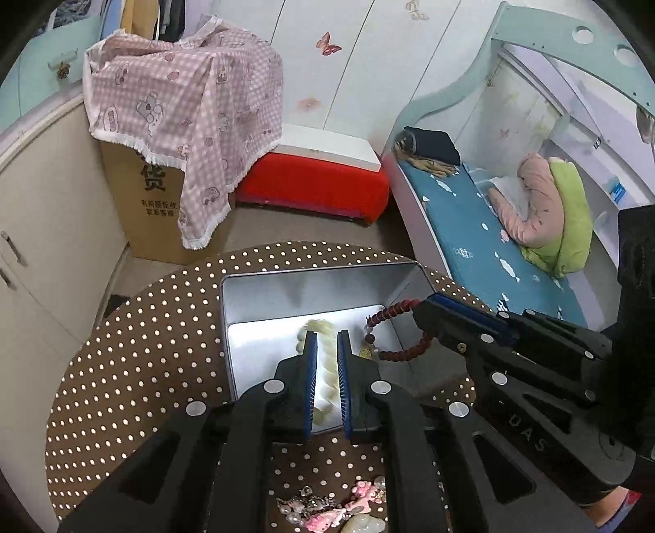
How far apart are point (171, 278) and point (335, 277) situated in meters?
0.147

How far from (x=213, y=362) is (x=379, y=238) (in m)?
1.331

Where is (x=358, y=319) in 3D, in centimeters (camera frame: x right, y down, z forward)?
(2.6, 3.8, 21.9)

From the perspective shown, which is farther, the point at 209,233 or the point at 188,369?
the point at 209,233

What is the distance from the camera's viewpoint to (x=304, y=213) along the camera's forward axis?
1371 millimetres

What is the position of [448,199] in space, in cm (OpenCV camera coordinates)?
(56.7, -35.3, 106.3)

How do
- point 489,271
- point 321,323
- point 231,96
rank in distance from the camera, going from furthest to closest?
point 489,271 → point 231,96 → point 321,323

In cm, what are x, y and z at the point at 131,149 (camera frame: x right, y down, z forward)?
(-61.3, -39.0, 53.6)

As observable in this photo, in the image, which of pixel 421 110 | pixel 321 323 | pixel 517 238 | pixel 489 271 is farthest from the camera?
pixel 421 110

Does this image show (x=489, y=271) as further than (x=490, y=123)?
No

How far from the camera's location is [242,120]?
71.2 cm

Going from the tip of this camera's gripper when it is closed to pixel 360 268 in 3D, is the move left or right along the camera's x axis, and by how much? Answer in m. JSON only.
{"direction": "right", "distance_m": 0.022}

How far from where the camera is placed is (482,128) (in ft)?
3.929

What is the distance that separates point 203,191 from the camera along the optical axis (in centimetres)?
58.9

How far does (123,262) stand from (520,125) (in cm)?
243.4

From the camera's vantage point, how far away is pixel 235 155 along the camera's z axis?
2.372 ft

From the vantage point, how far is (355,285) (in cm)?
18.4

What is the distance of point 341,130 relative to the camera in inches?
50.35

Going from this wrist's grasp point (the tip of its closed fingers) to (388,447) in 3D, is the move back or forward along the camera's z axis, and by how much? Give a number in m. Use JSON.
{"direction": "back", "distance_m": 0.074}

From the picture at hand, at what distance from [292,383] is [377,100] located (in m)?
1.461

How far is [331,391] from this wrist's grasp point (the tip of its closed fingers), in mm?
63

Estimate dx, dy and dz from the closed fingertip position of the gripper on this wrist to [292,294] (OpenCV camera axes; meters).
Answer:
(-0.024, -0.021, 0.041)

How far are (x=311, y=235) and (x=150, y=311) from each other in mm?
1145

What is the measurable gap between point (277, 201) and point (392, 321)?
1.140 meters

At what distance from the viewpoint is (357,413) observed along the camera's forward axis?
0.071 meters

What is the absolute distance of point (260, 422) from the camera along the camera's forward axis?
62 millimetres
